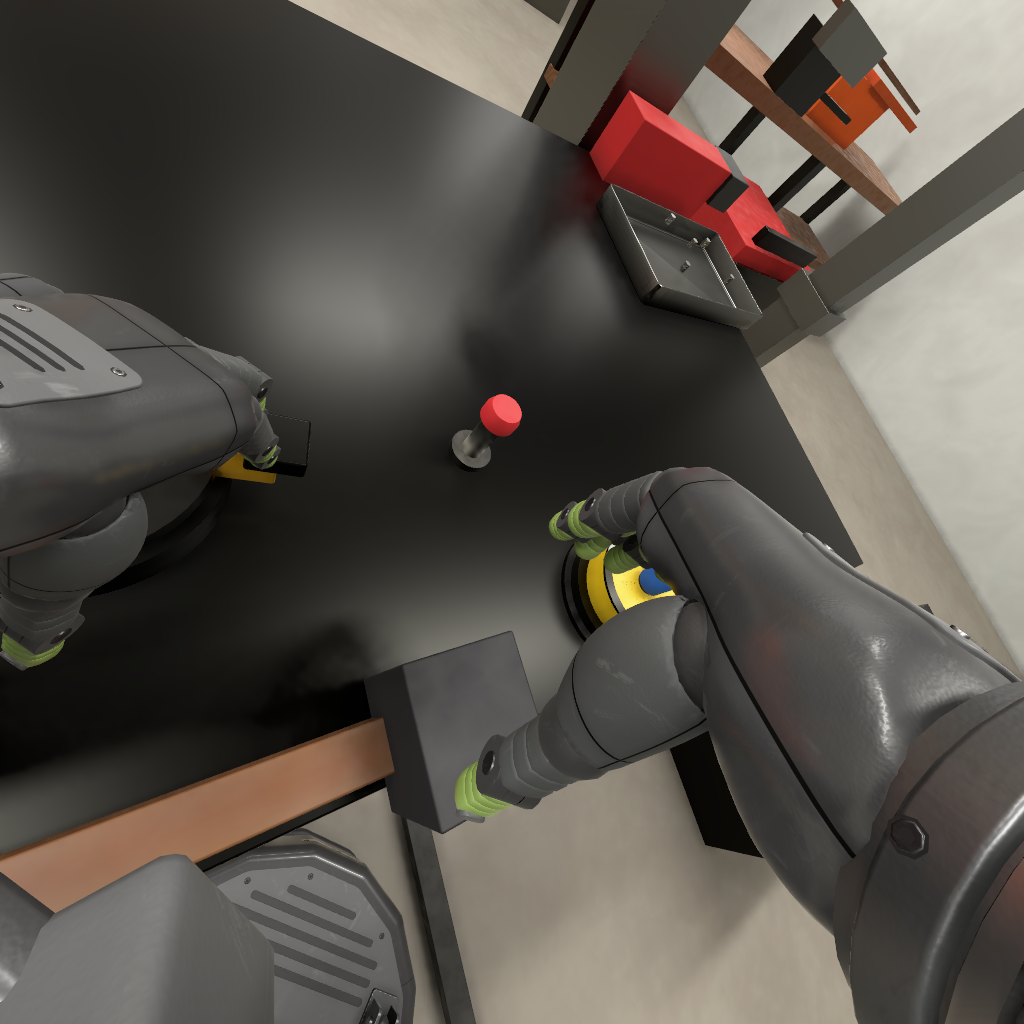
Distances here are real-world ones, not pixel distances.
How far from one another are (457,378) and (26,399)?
1.414 feet

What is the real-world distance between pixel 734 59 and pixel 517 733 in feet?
9.70

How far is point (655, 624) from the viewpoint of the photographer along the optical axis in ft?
0.31

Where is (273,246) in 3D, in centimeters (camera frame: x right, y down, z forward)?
(-23.5, -26.2, 44.5)

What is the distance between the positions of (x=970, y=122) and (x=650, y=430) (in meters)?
5.16

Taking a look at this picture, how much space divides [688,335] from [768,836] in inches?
35.98

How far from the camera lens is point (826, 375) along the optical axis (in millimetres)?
3924

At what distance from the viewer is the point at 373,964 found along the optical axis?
0.73 meters

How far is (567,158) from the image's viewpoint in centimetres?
87.7

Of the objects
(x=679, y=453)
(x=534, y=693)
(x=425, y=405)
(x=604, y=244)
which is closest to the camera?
(x=534, y=693)

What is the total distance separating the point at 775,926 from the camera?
145.7 centimetres

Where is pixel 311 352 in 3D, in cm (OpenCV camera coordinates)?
(-18.7, -14.8, 42.1)

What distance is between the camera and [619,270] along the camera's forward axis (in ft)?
2.64

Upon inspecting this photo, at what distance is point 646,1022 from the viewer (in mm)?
1147

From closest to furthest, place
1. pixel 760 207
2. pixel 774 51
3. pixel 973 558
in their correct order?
pixel 760 207, pixel 973 558, pixel 774 51

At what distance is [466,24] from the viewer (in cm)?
293.9

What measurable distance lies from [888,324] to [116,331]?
17.595ft

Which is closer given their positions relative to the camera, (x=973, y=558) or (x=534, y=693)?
(x=534, y=693)

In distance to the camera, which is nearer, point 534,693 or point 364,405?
point 534,693

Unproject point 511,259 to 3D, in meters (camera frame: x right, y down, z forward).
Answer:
(-0.001, -0.361, 0.646)

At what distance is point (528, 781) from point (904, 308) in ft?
17.49

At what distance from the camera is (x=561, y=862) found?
3.915 feet

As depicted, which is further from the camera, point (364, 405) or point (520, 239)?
point (520, 239)
